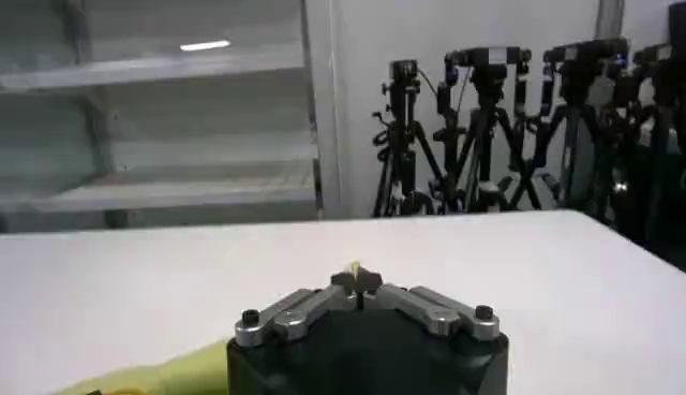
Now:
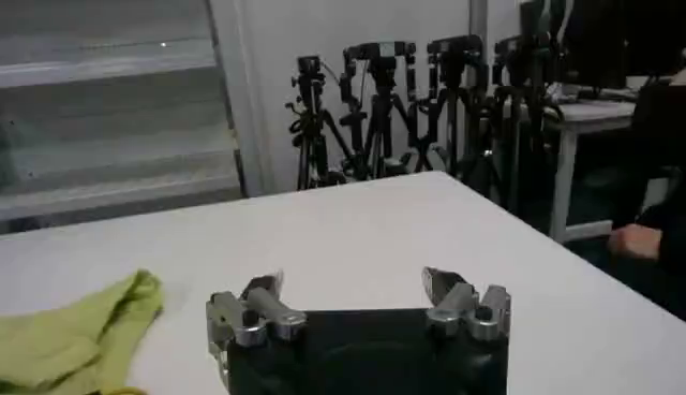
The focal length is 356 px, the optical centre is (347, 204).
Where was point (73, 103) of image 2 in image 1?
[168, 101]
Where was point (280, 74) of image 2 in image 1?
[369, 80]
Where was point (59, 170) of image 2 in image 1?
[149, 164]
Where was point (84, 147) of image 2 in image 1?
[173, 144]
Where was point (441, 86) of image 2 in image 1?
[558, 102]
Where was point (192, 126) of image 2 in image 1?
[275, 130]
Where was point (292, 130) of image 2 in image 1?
[376, 142]
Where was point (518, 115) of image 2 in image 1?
[664, 143]
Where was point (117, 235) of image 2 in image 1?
[176, 250]
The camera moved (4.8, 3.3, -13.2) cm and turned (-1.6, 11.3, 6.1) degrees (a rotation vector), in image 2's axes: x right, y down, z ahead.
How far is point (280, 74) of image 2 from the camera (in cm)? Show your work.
In image 1: (369, 80)
Lens distortion: small
Corrected for the turn = (369, 80) rotated by (1.6, -11.3, -6.1) degrees = (284, 69)
Parallax in y = 69 - 74 = -5 px, too small to triangulate
Depth by eye: about 157.1 cm
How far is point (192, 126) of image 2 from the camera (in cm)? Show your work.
In image 1: (275, 130)
Lens distortion: small
Corrected for the turn = (275, 130) rotated by (1.6, -11.3, -6.1) degrees = (188, 127)
Parallax in x = 188 - 192 = -4 px, too small to triangulate
Depth by eye: about 140.5 cm
